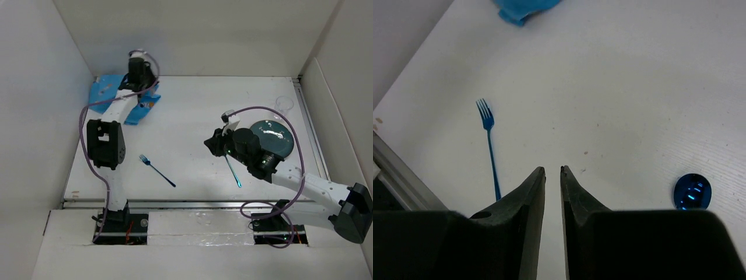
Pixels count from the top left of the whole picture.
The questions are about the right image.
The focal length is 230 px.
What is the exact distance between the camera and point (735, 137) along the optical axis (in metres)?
0.285

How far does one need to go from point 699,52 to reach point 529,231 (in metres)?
0.369

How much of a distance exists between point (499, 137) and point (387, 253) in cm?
39.0

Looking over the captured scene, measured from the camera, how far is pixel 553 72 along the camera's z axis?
0.413m

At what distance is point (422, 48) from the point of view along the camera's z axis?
1.887 ft

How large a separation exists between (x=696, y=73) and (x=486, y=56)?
1.289 ft

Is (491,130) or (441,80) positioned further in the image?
(441,80)

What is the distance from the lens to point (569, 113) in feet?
1.236

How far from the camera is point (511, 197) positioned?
9.4cm

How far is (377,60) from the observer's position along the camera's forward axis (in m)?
0.548

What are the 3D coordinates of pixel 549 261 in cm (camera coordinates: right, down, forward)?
(-1.6, 16.6, 31.8)

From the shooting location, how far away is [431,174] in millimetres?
440

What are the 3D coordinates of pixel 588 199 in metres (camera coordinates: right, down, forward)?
(0.011, 0.023, 0.091)

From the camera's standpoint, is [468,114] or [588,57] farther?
[468,114]

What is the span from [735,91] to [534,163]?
300mm

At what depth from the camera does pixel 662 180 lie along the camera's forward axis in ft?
0.982

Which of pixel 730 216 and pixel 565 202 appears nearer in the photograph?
pixel 565 202
